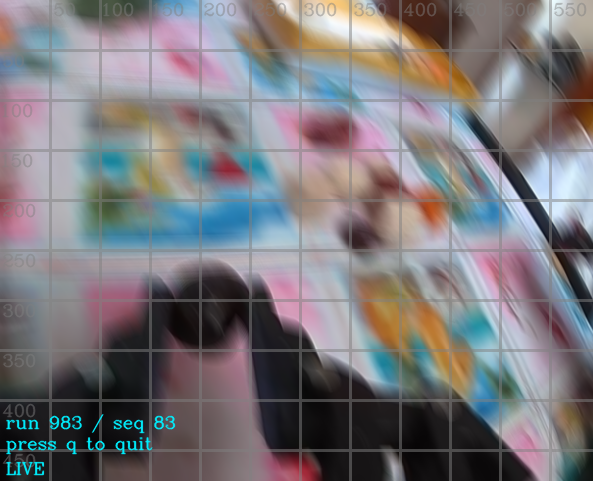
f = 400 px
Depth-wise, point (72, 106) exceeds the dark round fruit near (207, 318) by 12 centimetres.
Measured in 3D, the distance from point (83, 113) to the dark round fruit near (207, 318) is 19 centimetres.
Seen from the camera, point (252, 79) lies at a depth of 33 centimetres.
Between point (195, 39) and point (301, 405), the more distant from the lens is point (195, 39).
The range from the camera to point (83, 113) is 23 centimetres.
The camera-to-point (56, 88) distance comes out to 23 centimetres.
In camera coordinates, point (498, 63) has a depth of 120 centimetres.
